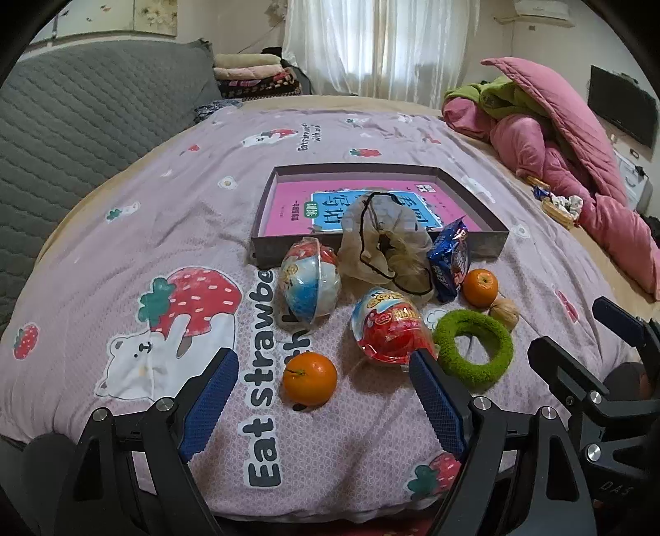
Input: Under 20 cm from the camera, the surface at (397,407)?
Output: Yes.
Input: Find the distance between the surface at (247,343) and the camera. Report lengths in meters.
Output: The surface at (247,343) sits about 0.196 m away.
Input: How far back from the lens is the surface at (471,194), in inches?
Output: Roughly 13.0 in from the viewpoint.
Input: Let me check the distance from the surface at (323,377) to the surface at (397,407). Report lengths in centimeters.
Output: Roughly 5.9 cm.
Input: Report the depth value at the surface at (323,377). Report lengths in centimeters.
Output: Close to 16.2 cm.
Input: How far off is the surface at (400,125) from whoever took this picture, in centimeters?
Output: Roughly 72.0 cm from the viewpoint.
